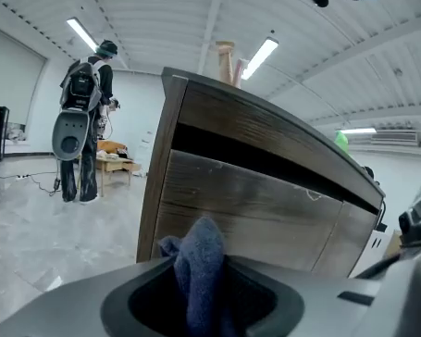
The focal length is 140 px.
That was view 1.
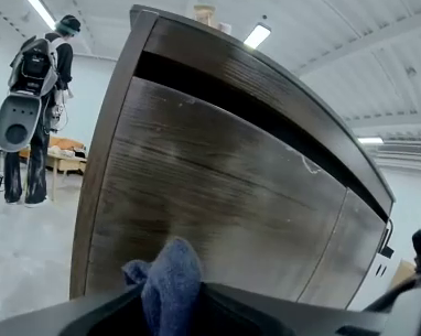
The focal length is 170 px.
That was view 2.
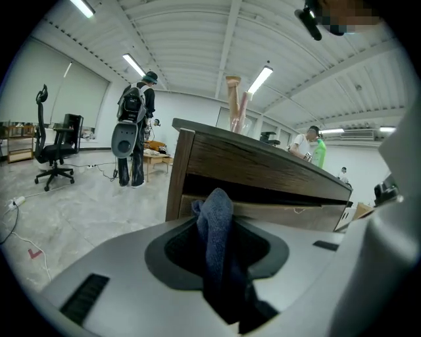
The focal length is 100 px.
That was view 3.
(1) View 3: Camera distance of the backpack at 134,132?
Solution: approximately 101.7cm
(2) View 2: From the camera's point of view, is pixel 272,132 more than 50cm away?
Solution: no
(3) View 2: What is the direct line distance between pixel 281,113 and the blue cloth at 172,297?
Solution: approximately 21.6cm
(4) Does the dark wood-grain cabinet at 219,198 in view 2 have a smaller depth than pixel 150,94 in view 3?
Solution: yes
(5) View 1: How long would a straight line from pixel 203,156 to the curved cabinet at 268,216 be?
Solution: approximately 12.7cm
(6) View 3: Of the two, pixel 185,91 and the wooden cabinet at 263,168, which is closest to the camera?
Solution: the wooden cabinet at 263,168
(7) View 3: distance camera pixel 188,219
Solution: approximately 9.2cm
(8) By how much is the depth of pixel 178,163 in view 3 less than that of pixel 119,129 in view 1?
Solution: 305.6cm
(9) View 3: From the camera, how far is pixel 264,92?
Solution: approximately 237.6cm
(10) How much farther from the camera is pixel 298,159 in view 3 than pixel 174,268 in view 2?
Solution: 6.8cm
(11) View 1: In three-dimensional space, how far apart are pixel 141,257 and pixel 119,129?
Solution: approximately 395.8cm
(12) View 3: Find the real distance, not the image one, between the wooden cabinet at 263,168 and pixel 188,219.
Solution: approximately 11.9cm
